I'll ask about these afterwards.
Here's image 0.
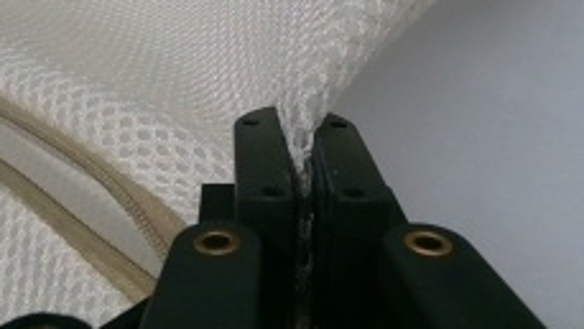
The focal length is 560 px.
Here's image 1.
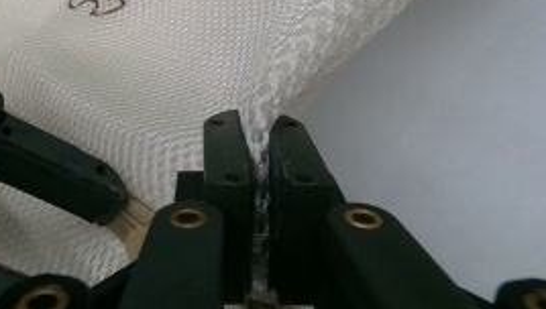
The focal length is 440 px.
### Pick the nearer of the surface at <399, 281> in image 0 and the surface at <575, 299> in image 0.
the surface at <399, 281> in image 0

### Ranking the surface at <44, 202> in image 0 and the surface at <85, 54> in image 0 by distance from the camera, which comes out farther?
the surface at <85, 54> in image 0

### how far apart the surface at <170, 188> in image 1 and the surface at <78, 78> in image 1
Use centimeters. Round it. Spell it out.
nine centimetres

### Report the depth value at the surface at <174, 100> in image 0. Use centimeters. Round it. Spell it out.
eighteen centimetres

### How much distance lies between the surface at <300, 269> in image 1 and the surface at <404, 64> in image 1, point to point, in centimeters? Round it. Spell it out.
thirteen centimetres

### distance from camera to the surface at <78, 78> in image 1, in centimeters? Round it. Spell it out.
nineteen centimetres

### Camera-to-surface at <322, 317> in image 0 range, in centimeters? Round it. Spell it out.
eight centimetres

